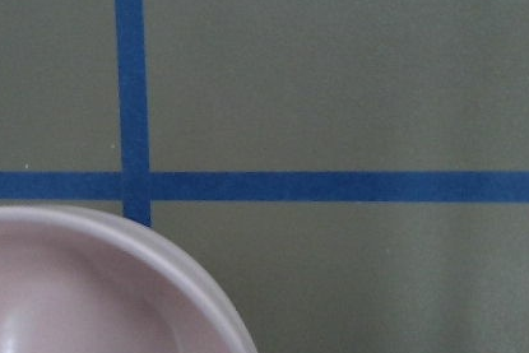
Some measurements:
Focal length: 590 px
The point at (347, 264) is 0 millimeters above the table.
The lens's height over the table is 194 millimeters.
